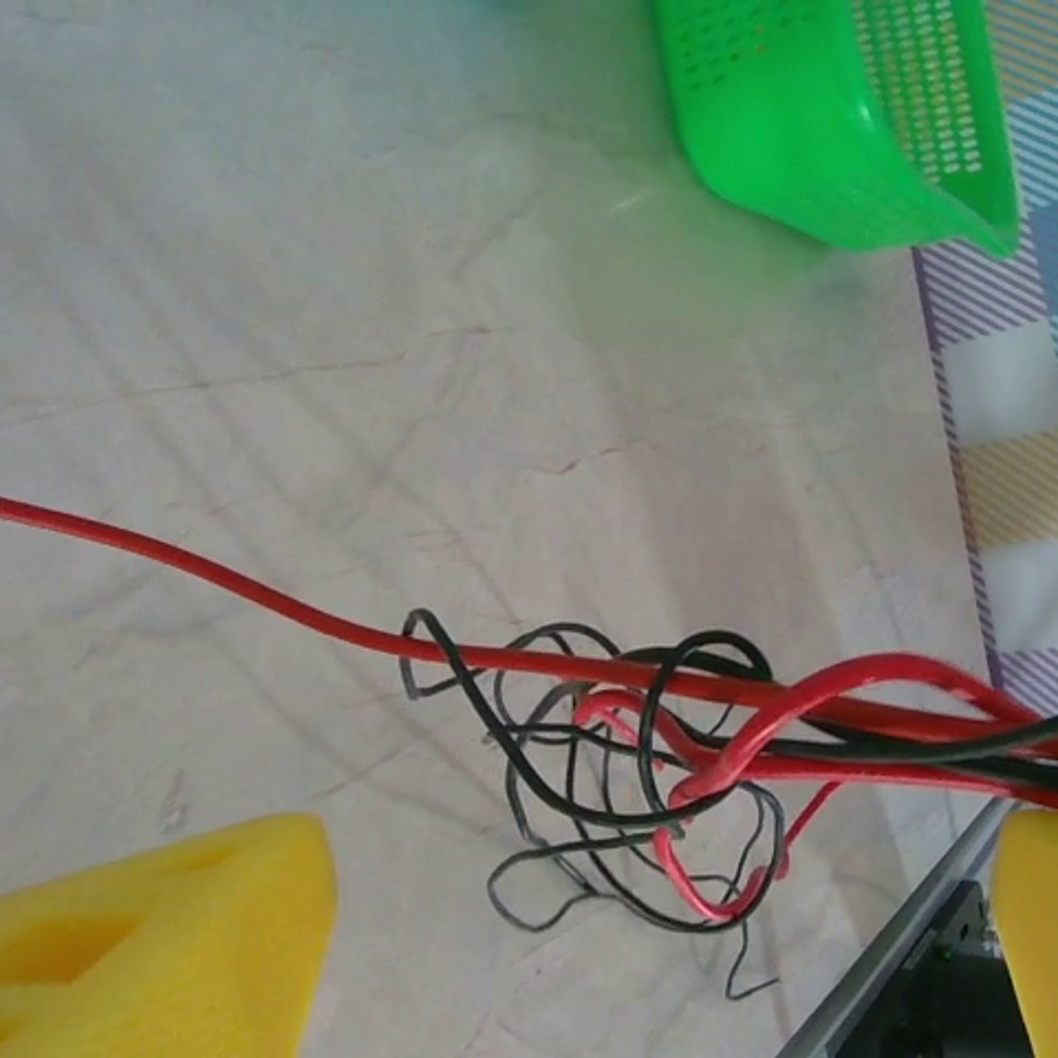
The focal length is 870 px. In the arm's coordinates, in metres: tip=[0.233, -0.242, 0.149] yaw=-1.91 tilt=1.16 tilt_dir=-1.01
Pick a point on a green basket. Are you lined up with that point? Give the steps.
Green basket: pixel (847, 120)
Going straight down, the gripper lands at: (100, 854)
Gap right in the picture ≈ 0.168 m
Gap up in the picture ≈ 0.258 m
Picture right, in the arm's axes = (cos(yaw), sin(yaw)) = (cos(-1.91), sin(-1.91)) = (-0.333, -0.943)
Picture up, in the arm's axes = (-sin(yaw), cos(yaw)) = (0.943, -0.333)
Move = gap right · picture right + gap up · picture up = 0.168 · (-0.333, -0.943) + 0.258 · (0.943, -0.333) = (0.187, -0.244) m
Goal = tip + move = (0.233, -0.242) + (0.187, -0.244) = (0.420, -0.486) m
Distance to move = √(0.187² + (-0.244)²) = 0.307 m
Lined up (within 0.02 m)? 0.307 ≥ 0.02, so no
